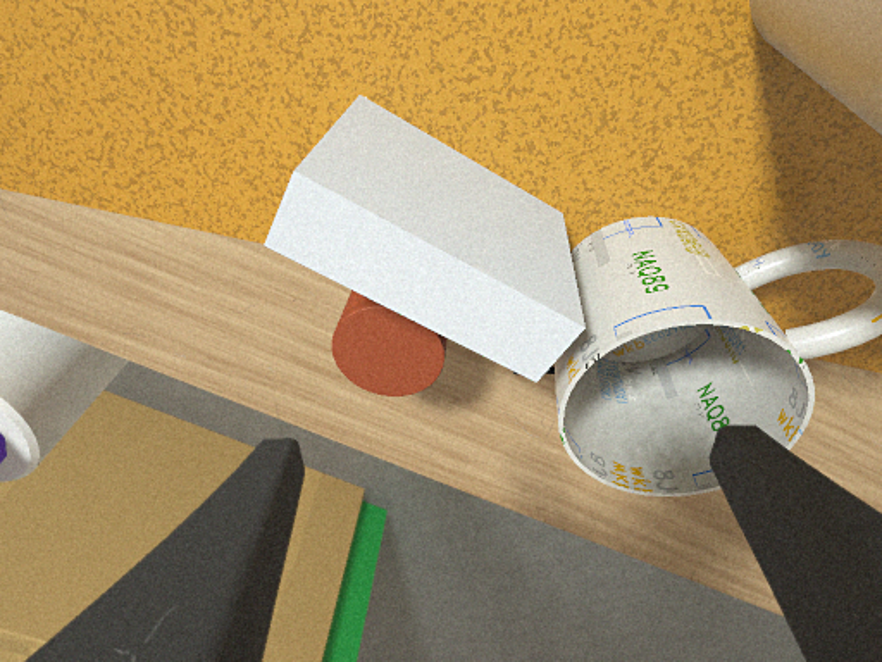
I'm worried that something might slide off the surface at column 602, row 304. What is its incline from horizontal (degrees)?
88 degrees
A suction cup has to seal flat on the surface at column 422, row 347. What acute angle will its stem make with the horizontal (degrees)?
90 degrees
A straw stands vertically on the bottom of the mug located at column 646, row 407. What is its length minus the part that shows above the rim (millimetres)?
69 mm
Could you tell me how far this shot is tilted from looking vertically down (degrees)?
36 degrees
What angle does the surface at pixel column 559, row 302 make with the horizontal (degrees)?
89 degrees
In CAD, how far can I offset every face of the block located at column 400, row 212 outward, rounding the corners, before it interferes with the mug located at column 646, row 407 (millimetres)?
9 mm
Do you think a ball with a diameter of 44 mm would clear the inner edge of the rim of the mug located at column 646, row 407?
yes
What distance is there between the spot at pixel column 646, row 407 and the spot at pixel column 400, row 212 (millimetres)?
137 mm
